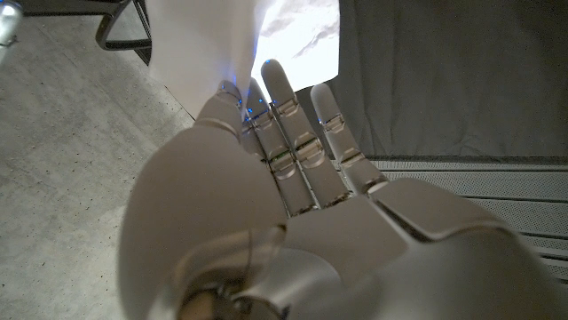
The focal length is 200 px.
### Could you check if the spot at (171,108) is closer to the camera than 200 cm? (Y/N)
Y

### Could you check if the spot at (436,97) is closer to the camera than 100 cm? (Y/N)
Y

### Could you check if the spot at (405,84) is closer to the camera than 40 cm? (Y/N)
N

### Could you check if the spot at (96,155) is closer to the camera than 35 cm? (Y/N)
N

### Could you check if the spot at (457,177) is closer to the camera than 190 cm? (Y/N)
Y

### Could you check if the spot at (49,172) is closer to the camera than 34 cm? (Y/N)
N

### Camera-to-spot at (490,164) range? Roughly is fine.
64 cm

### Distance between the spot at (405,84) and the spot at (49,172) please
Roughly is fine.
121 cm

